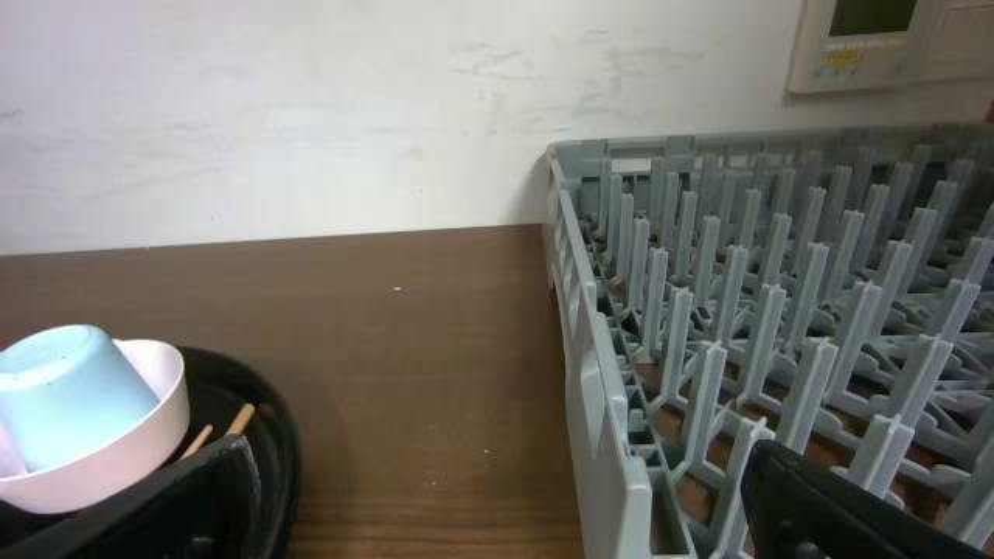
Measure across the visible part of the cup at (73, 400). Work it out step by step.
True size ~ 7.8 cm
Edges: (34, 335), (100, 446)
Apparent size = sqrt((100 - 34)**2 + (446 - 335)**2) = 129 px
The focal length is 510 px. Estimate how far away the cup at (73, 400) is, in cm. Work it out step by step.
Depth = focal length * true size / apparent size = 510 * 7.8 / 129 = 30.8 cm
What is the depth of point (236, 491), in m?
0.088
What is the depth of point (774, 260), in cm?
39.8
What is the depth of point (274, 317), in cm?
48.1
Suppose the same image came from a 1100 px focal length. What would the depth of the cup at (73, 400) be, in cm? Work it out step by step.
Depth = focal length * true size / apparent size = 1100 * 7.8 / 129 = 66.5 cm
